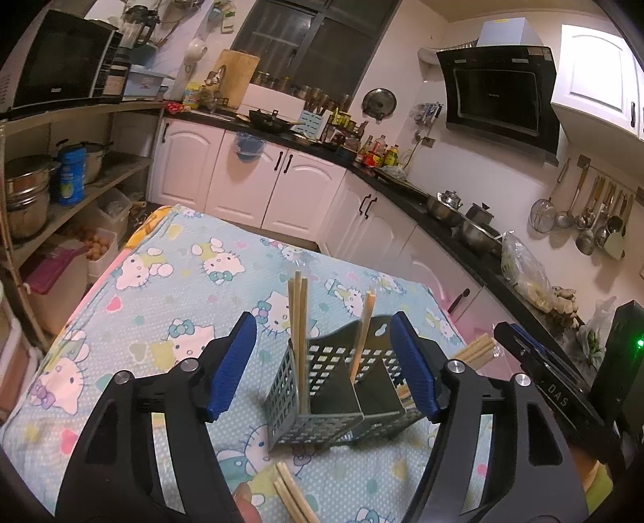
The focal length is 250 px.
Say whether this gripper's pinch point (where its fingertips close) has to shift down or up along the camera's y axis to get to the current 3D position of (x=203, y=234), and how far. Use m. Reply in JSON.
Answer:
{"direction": "up", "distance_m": 0.082}

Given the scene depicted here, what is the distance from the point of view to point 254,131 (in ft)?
4.23

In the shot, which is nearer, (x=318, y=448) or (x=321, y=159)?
(x=318, y=448)

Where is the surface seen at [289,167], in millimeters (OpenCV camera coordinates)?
(-200, -555, 1479)

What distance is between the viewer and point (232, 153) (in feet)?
4.38

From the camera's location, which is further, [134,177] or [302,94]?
[302,94]

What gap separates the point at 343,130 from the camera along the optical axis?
184.6 cm

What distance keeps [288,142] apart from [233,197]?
0.50 m

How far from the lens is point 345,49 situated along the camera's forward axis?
1.59 m

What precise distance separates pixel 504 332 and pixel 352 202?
1.31 metres

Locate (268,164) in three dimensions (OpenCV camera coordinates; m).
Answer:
(-0.329, -0.567, 1.434)

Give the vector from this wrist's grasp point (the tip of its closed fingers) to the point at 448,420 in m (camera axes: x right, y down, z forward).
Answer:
(0.037, 0.013, -0.077)

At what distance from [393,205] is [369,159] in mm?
838

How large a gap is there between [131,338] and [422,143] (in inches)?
82.20

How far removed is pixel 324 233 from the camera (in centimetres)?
172.8

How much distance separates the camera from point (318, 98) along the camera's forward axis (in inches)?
69.39

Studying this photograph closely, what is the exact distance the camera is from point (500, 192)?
1056 mm

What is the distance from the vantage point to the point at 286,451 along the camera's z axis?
20.8 centimetres

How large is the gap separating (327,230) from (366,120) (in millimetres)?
1073

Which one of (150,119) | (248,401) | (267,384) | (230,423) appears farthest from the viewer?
(150,119)

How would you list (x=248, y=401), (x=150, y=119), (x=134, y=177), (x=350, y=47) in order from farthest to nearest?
(x=350, y=47) → (x=134, y=177) → (x=150, y=119) → (x=248, y=401)

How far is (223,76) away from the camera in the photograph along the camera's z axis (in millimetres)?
1343

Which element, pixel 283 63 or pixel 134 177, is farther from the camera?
pixel 283 63

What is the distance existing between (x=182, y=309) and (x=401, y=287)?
552mm

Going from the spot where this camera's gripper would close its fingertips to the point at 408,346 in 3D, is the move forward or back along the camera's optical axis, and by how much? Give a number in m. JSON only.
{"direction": "back", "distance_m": 0.038}

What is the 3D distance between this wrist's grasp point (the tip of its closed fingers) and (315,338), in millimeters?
98

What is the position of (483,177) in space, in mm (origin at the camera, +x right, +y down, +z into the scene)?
(947, -466, 1179)
